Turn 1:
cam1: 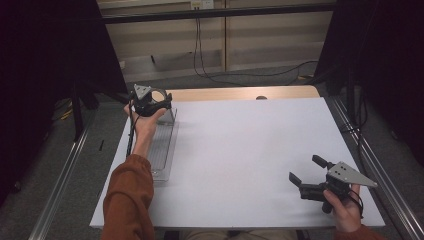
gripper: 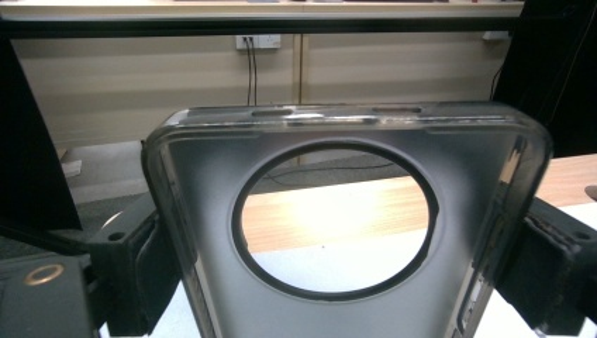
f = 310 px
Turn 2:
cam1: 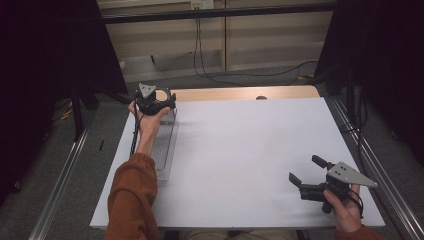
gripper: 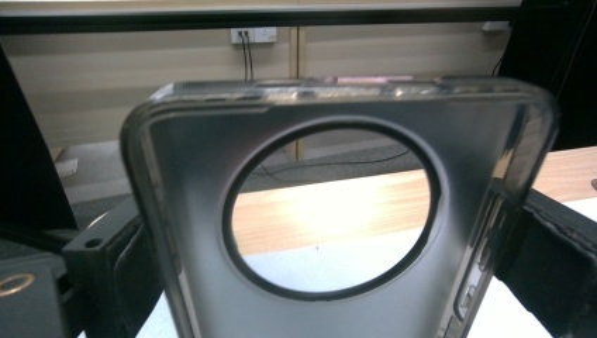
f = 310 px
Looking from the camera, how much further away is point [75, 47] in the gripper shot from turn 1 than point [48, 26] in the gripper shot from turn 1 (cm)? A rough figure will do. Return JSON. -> {"result_cm": 33}
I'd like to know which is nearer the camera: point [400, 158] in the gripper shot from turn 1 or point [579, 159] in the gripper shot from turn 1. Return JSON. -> {"result": "point [400, 158] in the gripper shot from turn 1"}
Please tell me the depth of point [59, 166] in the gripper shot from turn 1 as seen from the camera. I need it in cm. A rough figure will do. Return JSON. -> {"result_cm": 90}
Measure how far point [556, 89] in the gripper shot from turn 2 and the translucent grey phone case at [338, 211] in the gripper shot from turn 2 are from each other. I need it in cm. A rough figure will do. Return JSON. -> {"result_cm": 133}
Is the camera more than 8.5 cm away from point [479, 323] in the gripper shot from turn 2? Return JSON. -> {"result": true}
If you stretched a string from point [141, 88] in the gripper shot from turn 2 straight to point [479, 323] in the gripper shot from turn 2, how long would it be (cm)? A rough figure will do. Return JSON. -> {"result_cm": 125}
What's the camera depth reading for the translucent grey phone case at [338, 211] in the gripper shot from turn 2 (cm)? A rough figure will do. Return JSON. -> {"result_cm": 29}
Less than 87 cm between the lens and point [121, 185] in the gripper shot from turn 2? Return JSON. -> {"result": false}
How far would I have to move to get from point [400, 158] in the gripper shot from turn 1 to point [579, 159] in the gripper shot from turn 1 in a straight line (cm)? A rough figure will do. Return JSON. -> {"result_cm": 50}
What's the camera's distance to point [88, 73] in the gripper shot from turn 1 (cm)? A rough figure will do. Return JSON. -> {"result_cm": 108}
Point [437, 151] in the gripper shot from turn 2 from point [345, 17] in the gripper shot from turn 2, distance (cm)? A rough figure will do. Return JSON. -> {"result_cm": 90}
